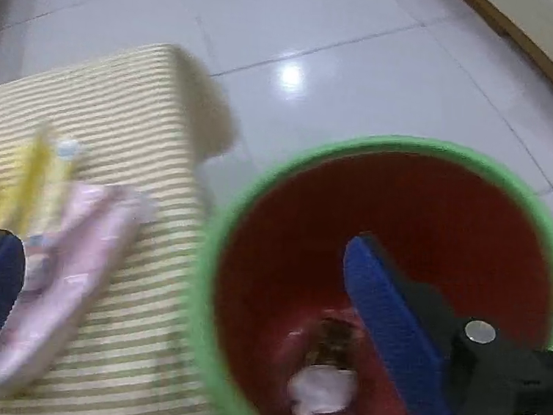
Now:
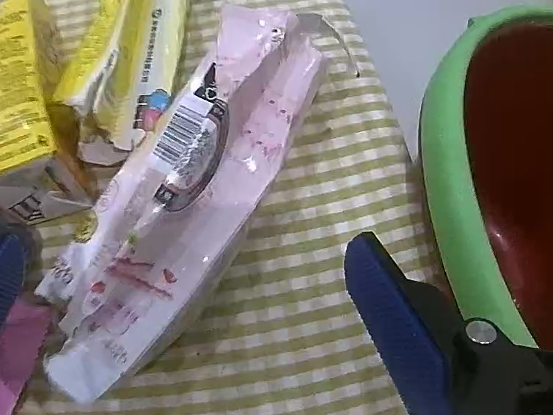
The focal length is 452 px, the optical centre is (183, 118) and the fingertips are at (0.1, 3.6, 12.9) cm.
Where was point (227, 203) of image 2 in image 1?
[53, 301]
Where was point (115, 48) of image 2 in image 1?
[13, 208]
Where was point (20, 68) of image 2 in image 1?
out of view
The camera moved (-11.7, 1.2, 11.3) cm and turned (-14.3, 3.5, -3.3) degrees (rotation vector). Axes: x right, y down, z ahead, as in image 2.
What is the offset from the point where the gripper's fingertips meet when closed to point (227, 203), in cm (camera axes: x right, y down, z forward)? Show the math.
In image 1: (53, 301)
Lens distortion: too large to triangulate
Depth by eye ≈ 16.6 cm
Right of the camera = (x - centre x) · depth / focal length = (227 - 183) · 16.6 / 452 = 1.6 cm
Down from the camera = (y - centre y) · depth / focal length = (203 - 118) · 16.6 / 452 = 3.1 cm
From the fingertips = (right, down, depth) - fingertips = (1.6, 3.1, 16.6) - (0.1, 3.6, 12.9) = (1.5, -0.5, 3.7) cm
Would the fingertips close on that exact spot? no
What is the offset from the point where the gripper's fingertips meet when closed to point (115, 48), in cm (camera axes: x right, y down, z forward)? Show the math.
In image 1: (13, 208)
Lens distortion: too large to triangulate
Depth by eye ≈ 19.6 cm
Right of the camera = (x - centre x) · depth / focal length = (115 - 183) · 19.6 / 452 = -2.9 cm
Down from the camera = (y - centre y) · depth / focal length = (48 - 118) · 19.6 / 452 = -3.0 cm
From the fingertips = (right, down, depth) - fingertips = (-2.9, -3.0, 19.6) - (0.1, 3.6, 12.9) = (-3.0, -6.6, 6.7) cm
Would the fingertips close on that exact spot? no
